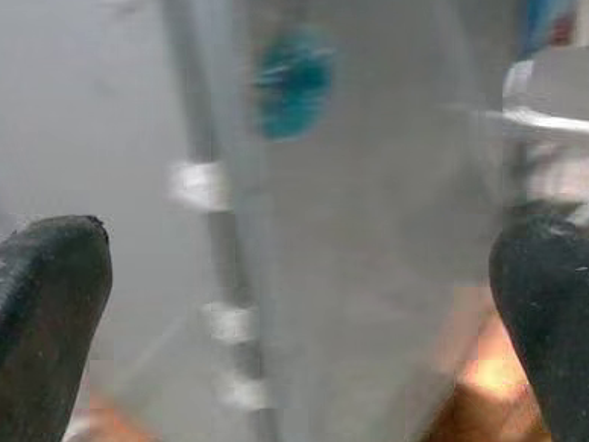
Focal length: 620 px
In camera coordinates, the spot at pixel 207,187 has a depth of 36.4 centimetres.
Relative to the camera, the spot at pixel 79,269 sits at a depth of 8.6 centimetres.
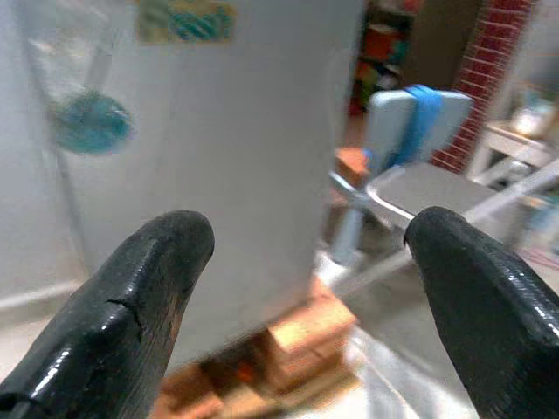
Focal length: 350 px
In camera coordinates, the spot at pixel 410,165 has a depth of 109.5 centimetres.
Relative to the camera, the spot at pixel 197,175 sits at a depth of 47.7 centimetres.
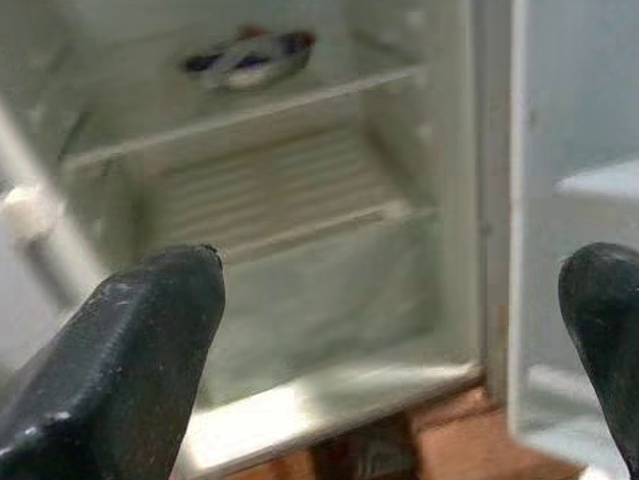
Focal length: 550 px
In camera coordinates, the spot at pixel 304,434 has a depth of 72.0 centimetres.
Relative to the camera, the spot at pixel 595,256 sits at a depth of 8.9 centimetres.
